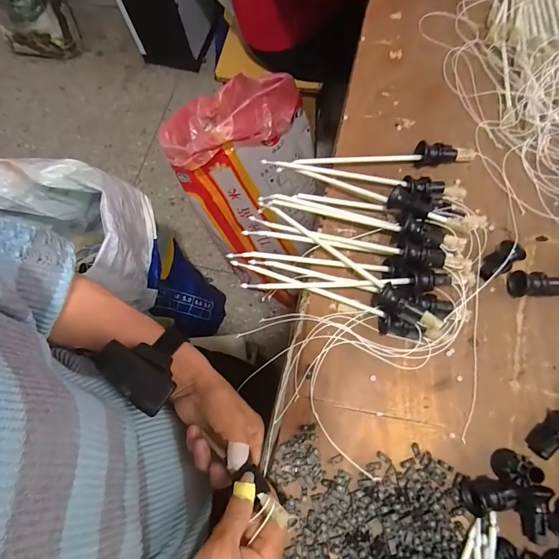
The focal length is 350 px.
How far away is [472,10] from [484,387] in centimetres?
53.4

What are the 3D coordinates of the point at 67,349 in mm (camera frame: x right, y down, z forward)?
(-205, 69, 334)

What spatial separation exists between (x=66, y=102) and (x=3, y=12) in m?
0.309

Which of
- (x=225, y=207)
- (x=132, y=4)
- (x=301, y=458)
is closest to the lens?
(x=301, y=458)

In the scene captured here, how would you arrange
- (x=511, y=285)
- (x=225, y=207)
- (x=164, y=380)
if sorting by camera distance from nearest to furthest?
(x=164, y=380) → (x=511, y=285) → (x=225, y=207)

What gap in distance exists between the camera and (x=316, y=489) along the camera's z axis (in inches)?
12.89

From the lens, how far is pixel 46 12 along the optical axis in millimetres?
1282

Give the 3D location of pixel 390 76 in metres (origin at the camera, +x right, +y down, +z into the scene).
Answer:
(0.156, -0.282, 0.495)

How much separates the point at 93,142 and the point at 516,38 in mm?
1329

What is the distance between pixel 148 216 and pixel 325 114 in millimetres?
462

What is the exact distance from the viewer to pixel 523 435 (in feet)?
1.109

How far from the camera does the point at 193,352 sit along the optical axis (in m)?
0.342

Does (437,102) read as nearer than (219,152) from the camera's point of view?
Yes

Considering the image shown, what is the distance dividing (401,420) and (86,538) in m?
0.283

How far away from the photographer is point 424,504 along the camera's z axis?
1.039ft

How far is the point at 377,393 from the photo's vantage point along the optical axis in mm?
358

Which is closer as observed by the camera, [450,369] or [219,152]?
[450,369]

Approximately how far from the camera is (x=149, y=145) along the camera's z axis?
1275 mm

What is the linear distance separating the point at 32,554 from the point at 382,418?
0.293 metres

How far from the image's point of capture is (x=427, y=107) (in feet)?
1.545

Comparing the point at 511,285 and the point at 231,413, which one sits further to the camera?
the point at 511,285

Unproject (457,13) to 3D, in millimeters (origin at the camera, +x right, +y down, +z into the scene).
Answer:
(261, -389, 523)

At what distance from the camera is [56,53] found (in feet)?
4.639
